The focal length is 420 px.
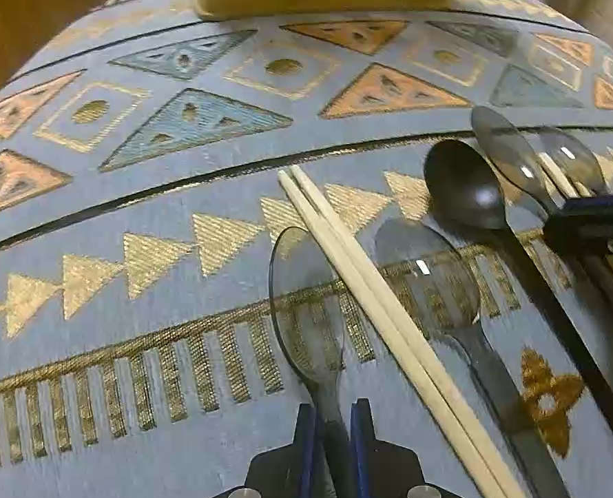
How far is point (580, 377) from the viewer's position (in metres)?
0.137

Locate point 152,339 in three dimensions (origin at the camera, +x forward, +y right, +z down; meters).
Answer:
(0.134, -0.052, 0.029)

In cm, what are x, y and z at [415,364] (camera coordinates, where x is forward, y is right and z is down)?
(13.4, 3.6, 3.8)

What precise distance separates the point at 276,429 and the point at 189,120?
13.9 cm

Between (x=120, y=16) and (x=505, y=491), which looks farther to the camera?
(x=120, y=16)

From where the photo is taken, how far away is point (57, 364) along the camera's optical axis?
0.126 metres

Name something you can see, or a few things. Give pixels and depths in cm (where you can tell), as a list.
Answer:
- clear smoky spoon (305, 305)
- patterned blue tablecloth (95, 339): 13.2 cm
- black spoon (467, 191): 16.1 cm

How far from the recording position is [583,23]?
19.55 inches

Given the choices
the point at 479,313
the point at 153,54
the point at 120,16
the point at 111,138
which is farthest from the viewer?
the point at 120,16

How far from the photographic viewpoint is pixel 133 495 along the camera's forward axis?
0.353 ft

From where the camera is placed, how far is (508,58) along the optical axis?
248mm

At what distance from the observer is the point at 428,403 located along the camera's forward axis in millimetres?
128

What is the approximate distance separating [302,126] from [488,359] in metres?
0.127

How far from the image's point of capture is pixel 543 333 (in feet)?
0.478

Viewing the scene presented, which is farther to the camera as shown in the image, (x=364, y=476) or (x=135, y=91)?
(x=135, y=91)

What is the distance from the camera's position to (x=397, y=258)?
157 millimetres

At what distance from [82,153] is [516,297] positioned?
198 millimetres

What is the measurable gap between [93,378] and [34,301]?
0.138 feet
